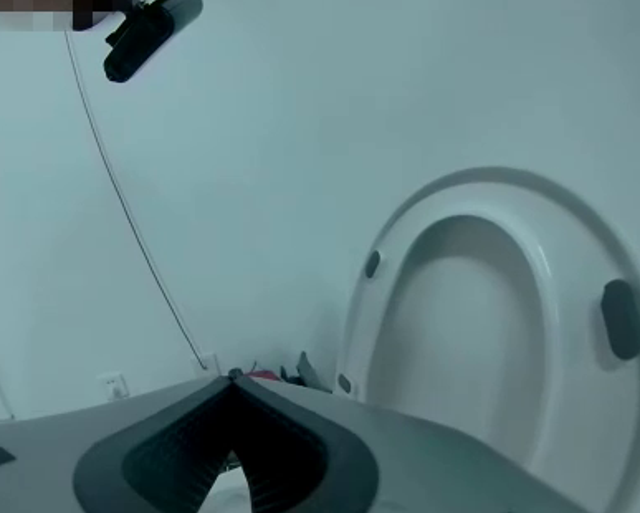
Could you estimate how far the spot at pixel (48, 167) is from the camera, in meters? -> 0.468 meters
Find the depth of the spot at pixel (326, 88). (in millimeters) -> 830 millimeters
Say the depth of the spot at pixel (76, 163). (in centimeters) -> 51.7 centimeters
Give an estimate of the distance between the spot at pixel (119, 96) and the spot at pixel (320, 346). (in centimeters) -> 115.1 centimeters
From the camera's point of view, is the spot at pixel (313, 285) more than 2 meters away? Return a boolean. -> false
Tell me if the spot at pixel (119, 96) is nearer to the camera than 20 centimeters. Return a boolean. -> false
